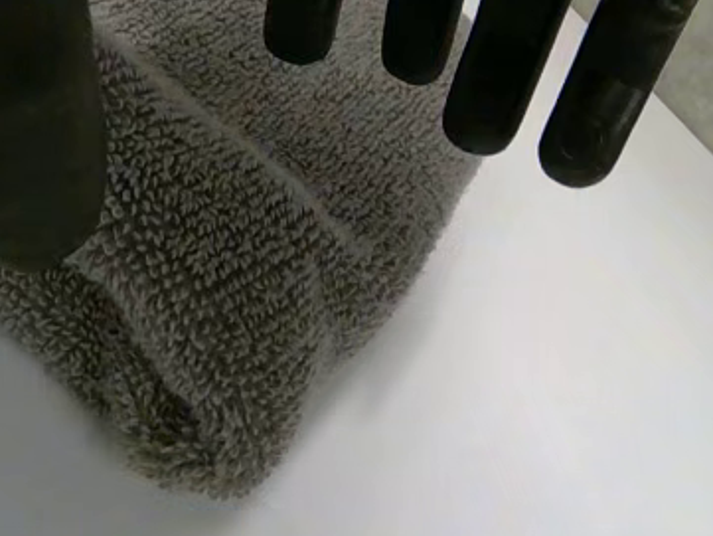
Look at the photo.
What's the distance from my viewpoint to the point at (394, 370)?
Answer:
The point at (394, 370) sits about 21.3 centimeters away.
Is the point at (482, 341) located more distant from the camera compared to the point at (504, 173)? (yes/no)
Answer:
no
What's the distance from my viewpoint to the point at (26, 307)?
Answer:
Roughly 14.3 centimeters from the viewpoint.
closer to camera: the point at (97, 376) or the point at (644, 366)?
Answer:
The point at (97, 376) is the nearer one.
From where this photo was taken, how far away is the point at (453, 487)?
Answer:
It's roughly 20.2 centimeters from the lens.
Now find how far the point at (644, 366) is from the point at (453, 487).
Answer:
About 13.3 centimeters, straight-line.
